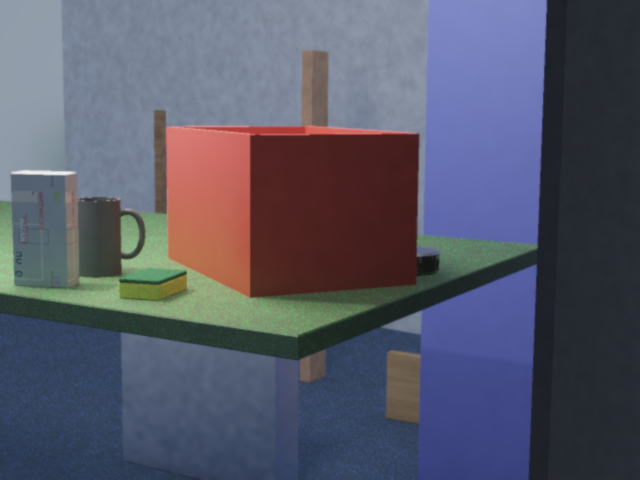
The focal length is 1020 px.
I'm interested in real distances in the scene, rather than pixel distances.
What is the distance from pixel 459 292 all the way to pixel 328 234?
26.5cm

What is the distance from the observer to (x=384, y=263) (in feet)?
4.812

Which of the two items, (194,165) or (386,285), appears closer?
(386,285)

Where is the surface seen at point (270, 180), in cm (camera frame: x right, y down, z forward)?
(-6.7, -8.0, 137.5)

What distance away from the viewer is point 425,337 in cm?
275.0

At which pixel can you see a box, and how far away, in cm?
(45, 229), 143.6 cm

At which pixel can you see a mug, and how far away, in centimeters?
(104, 236), 152.3 centimeters

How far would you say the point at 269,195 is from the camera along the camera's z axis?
1377mm

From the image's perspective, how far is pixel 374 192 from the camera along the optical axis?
1445 millimetres

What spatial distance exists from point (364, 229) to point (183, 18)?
14.937 ft

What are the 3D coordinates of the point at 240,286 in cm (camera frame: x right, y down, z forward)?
(-11.0, 6.4, 141.5)

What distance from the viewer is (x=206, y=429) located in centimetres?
297.1

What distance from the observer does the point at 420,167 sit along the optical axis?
480.7cm

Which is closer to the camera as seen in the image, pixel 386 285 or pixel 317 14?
pixel 386 285

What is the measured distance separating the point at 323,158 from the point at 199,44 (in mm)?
4444

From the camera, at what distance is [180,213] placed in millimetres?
1649

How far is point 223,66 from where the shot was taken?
5582 mm

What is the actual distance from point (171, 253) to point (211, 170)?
25.5 centimetres

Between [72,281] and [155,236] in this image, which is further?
[155,236]
